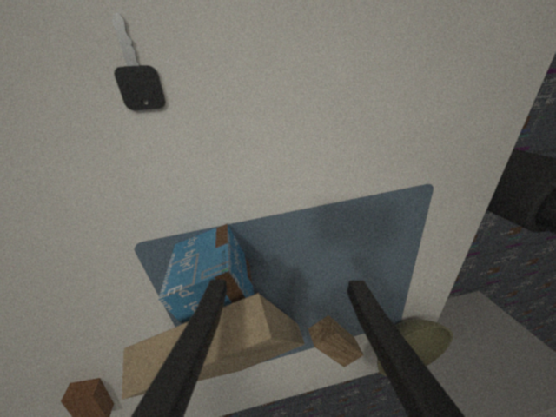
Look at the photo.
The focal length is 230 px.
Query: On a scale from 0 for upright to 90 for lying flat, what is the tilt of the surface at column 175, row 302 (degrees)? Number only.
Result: 90
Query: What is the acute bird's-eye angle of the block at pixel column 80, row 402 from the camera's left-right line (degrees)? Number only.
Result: 86
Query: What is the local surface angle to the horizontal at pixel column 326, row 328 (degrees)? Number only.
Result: 90
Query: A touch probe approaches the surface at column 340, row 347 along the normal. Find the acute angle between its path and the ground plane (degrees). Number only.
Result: 90
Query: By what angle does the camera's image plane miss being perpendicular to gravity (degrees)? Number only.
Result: 30
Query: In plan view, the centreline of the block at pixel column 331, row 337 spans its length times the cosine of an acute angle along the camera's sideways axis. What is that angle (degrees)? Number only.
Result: 53
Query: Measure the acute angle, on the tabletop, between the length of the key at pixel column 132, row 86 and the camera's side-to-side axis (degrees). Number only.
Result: 86
